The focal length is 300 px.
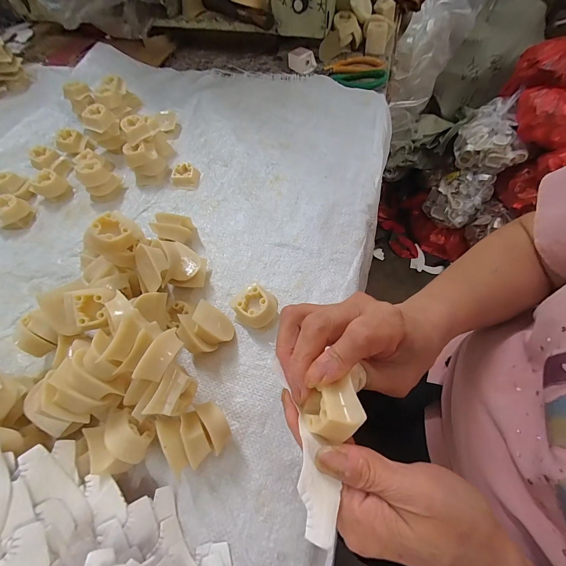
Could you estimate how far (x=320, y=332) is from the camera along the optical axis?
0.17m

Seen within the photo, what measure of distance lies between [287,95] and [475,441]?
21.76 inches

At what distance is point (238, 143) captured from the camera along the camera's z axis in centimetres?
46.9

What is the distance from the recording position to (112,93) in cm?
46.7

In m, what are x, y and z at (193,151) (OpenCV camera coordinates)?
(-0.143, -0.210, 0.475)

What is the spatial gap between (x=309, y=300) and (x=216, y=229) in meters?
0.16

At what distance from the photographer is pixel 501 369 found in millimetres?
255

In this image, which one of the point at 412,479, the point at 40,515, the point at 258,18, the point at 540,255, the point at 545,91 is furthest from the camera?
the point at 545,91

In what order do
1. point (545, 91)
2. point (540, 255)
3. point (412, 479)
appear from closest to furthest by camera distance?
point (412, 479)
point (540, 255)
point (545, 91)

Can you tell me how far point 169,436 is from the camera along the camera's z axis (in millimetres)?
232

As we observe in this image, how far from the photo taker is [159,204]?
41.7cm

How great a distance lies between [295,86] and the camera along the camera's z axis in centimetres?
53.0

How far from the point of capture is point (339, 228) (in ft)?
1.25

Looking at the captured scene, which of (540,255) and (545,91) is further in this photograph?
(545,91)

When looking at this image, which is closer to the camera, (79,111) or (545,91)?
(79,111)

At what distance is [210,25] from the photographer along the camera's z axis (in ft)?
1.93

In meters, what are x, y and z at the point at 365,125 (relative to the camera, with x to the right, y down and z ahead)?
(0.132, -0.253, 0.476)

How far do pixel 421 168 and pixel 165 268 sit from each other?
3.864ft

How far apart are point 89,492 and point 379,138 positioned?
1.770 ft

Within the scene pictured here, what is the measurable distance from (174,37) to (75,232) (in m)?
0.51

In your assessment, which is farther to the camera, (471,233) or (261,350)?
(471,233)

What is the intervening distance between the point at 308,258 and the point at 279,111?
0.30m

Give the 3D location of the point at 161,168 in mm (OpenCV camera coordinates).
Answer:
(-178, -168, 435)
